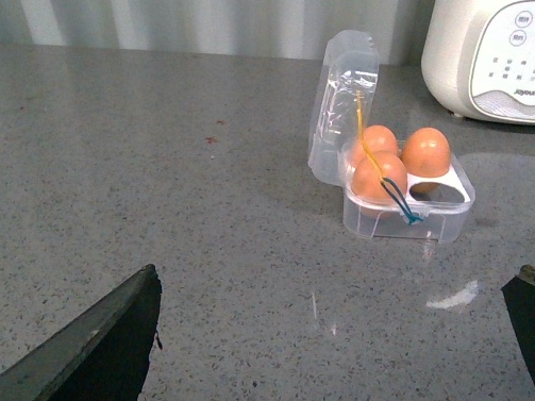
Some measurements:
Which way is the egg located at (365, 185), left or right of the gripper jaws? Reply in plain English. -> Easy: right.
How far should I advance the hand so its fingertips are level with the egg located at (365, 185)? Reply in plain English. -> Roughly 0.198 m.
